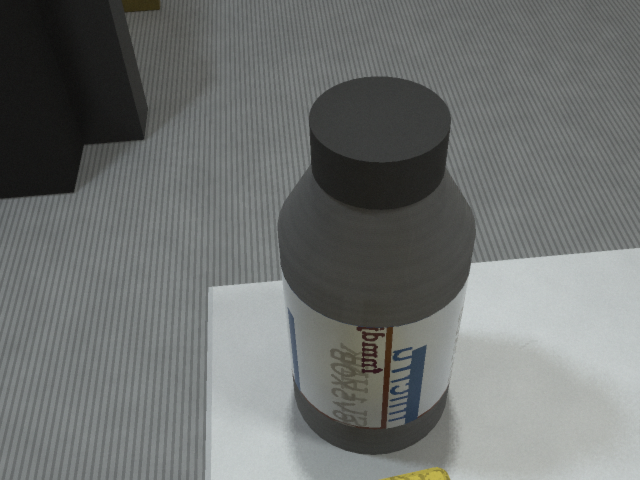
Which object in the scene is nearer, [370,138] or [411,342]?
[370,138]

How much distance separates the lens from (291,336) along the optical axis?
196 millimetres

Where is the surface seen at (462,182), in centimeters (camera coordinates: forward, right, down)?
(137.3, 26.9, -10.8)

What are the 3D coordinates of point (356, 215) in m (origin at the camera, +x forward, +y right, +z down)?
(0.156, 0.008, -0.005)

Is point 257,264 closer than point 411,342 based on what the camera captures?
No

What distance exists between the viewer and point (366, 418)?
0.648ft

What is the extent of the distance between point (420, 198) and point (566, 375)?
107 millimetres

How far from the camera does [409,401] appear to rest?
194 mm

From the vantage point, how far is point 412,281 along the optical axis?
0.160 meters

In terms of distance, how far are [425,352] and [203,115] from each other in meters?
1.422

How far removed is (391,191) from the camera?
15.0cm

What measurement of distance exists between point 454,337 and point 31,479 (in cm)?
95.2

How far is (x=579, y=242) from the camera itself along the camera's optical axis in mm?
1258

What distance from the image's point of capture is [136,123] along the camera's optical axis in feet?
4.784

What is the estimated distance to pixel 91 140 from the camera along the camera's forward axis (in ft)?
4.848

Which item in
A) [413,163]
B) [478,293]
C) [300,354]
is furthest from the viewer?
[478,293]

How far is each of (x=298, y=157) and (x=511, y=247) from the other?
45.1 cm
